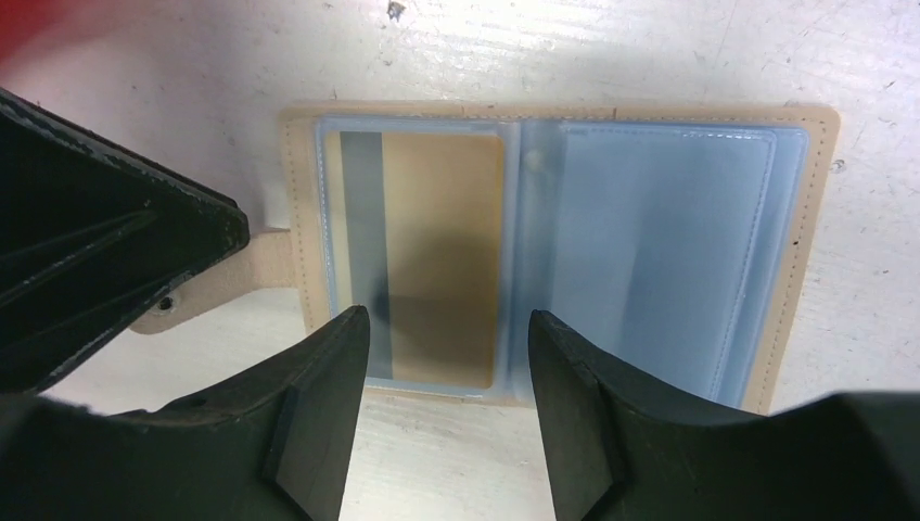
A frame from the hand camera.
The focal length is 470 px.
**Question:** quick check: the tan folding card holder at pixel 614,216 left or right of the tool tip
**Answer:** Right

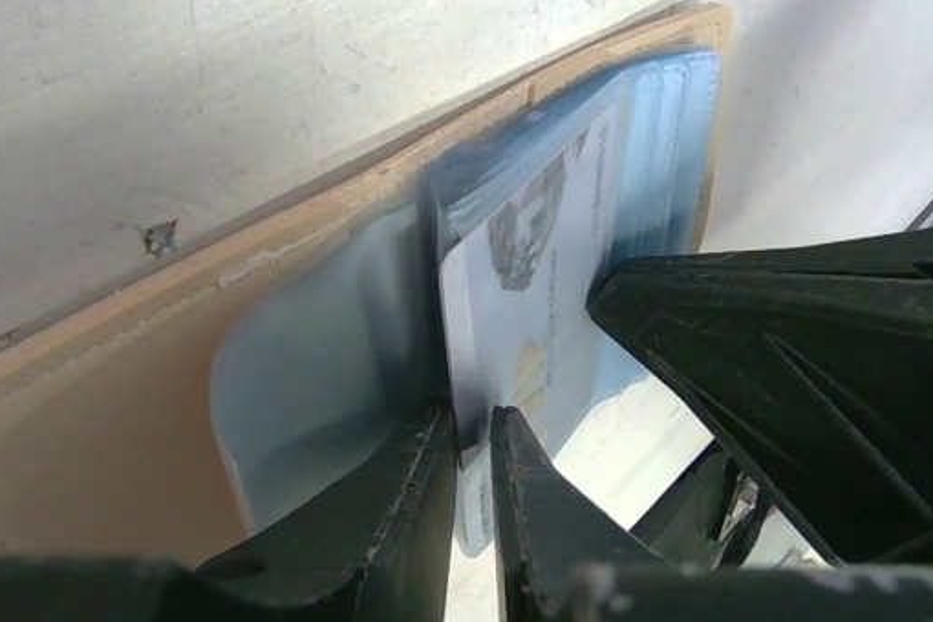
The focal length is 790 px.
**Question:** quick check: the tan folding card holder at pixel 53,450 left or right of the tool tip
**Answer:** Left

